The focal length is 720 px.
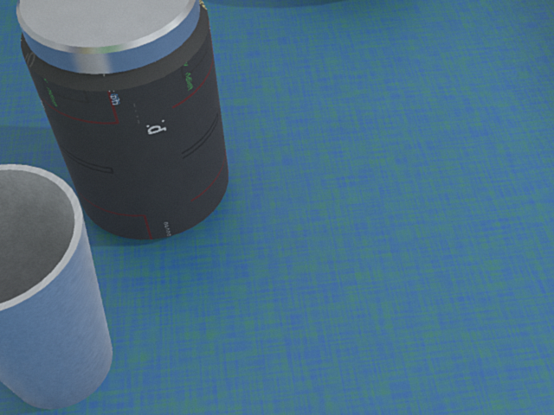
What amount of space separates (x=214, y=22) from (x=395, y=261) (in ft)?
0.804

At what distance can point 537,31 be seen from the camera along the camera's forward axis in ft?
1.705

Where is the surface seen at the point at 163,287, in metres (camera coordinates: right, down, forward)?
(-0.062, 0.044, 0.394)

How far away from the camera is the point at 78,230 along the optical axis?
283 millimetres

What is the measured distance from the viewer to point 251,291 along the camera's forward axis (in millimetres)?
391

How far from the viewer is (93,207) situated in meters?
0.399

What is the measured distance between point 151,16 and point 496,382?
0.784ft

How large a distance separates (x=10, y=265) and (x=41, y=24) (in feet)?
0.372

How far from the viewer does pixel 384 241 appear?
0.409 meters

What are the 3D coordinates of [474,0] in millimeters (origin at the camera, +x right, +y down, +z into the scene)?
(150, -157, 545)

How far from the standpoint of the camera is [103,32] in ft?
1.027

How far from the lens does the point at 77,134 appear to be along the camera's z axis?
1.138 feet

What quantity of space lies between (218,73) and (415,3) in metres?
0.163

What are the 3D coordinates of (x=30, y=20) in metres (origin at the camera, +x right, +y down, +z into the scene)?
(-0.109, -0.083, 0.320)

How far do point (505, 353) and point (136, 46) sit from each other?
233mm

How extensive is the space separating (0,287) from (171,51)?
0.457ft

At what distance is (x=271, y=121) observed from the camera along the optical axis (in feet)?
1.545

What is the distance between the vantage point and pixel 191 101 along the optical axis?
348mm
